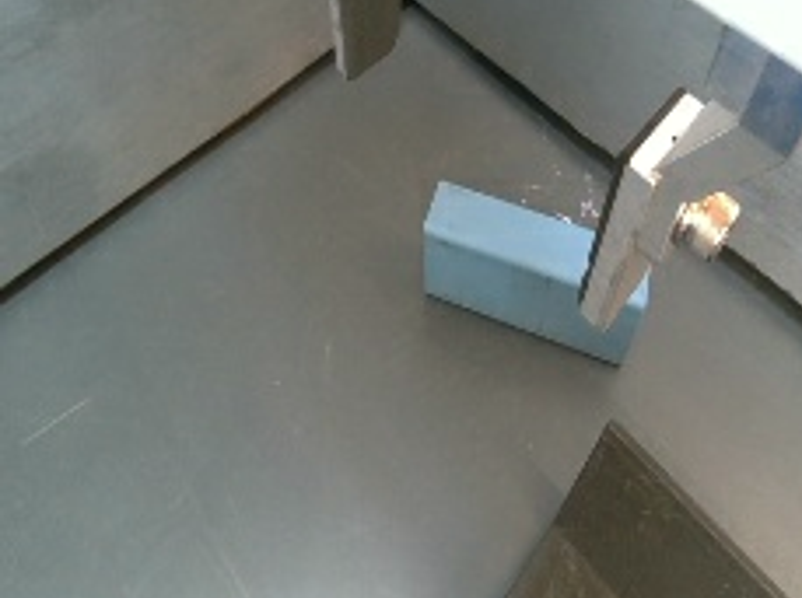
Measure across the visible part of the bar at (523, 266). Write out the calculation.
True size: about 9.9 cm
Edges: (424, 229), (643, 312)
Apparent size = sqrt((643 - 424)^2 + (312 - 229)^2) = 234 px
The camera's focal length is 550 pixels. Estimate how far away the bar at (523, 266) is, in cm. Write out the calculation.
Depth = focal length * true size / apparent size = 550 * 9.9 / 234 = 23.3 cm
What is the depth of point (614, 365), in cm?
26.2
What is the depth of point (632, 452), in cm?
20.3
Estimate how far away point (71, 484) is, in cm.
23.5
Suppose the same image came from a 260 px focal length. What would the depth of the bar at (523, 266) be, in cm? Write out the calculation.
Depth = focal length * true size / apparent size = 260 * 9.9 / 234 = 11.0 cm
